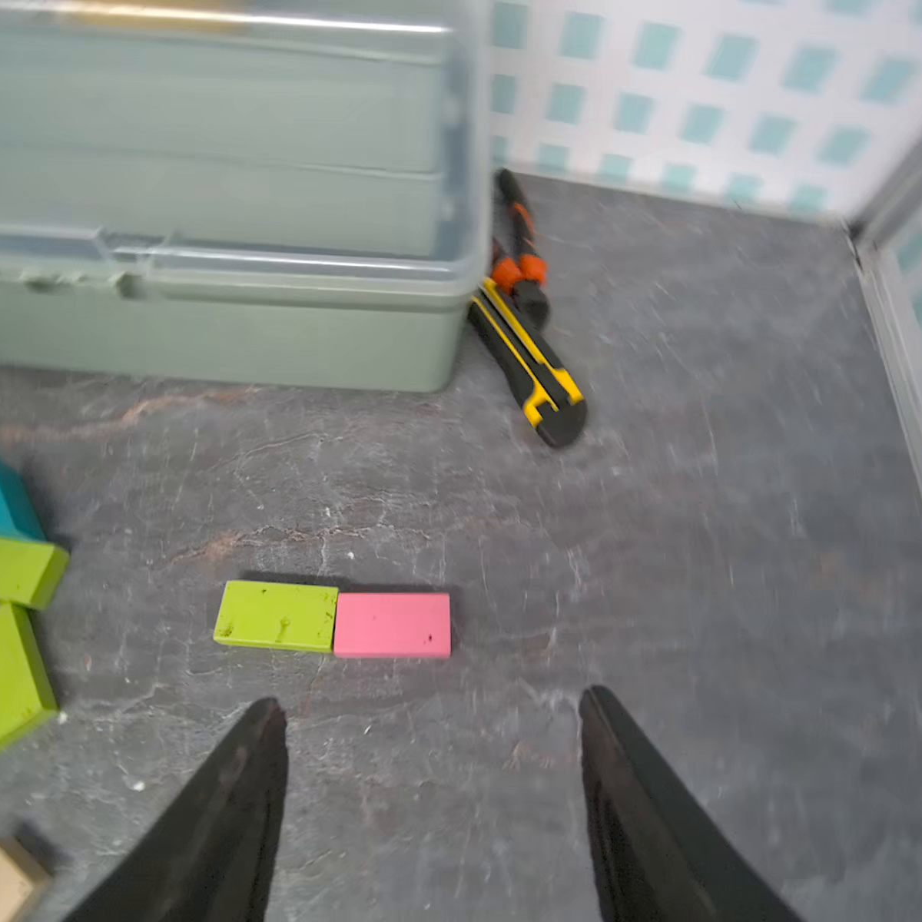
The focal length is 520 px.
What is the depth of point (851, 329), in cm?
39.4
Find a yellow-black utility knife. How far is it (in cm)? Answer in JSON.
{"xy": [534, 359], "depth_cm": 35.5}
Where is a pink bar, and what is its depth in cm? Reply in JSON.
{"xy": [393, 625], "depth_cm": 27.1}
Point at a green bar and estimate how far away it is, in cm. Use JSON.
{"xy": [277, 615], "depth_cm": 27.3}
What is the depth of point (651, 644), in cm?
28.3
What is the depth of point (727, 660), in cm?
27.9
